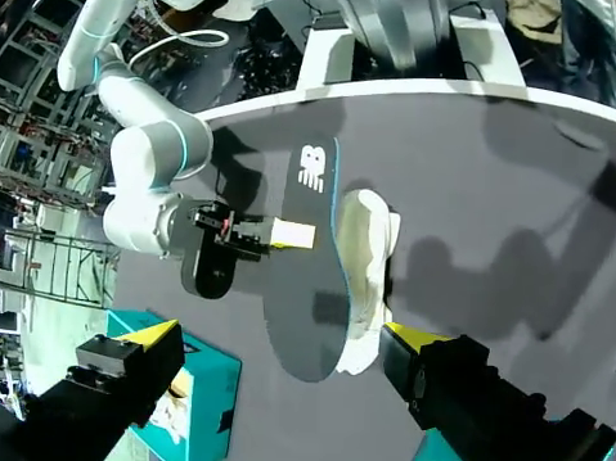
Question: What's farther from the viewpoint: the point at column 314, row 161 or the point at column 247, row 17?
Answer: The point at column 247, row 17

Question: The point at column 179, row 63 to the point at column 247, row 17, how far? A rough figure will do. Write numbers in words.
Answer: One hundred fifty-one centimetres

Question: Tell me by how much the point at column 179, row 63 is farther from the camera than the point at column 268, row 41. A rough figure will do. Write numbers in words.
Answer: Sixty-seven centimetres

Question: Given the point at column 391, row 23 and the point at column 464, row 81, return the one farther from the camera.
Answer: The point at column 391, row 23

Question: What is the direct line distance between the point at column 391, row 23 and the point at column 268, row 41? A rough figure will do. Write numbers in words.
Answer: One hundred seventy-two centimetres

Question: I'd like the distance from the camera to the point at column 403, row 247. A rough figure will do. Write numbers in words.
Answer: Forty-four centimetres

Question: Please give distance of the point at column 464, row 81 from the point at column 403, row 247. A rough figure will do. Write numbers in words.
Answer: Thirty-nine centimetres

